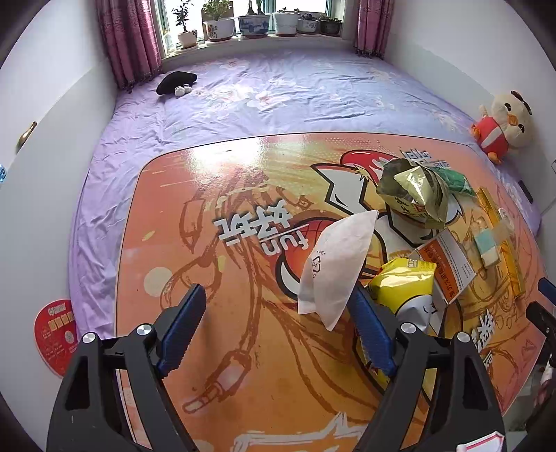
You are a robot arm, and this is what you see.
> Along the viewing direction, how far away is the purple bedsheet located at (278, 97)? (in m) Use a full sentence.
From the lens, the purple bedsheet located at (278, 97) is about 0.798 m away.
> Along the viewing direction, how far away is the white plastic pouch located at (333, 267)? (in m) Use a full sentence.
From the lens, the white plastic pouch located at (333, 267) is about 0.099 m away.
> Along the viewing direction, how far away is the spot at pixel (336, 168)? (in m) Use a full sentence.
From the lens, the spot at pixel (336, 168) is about 0.192 m away.
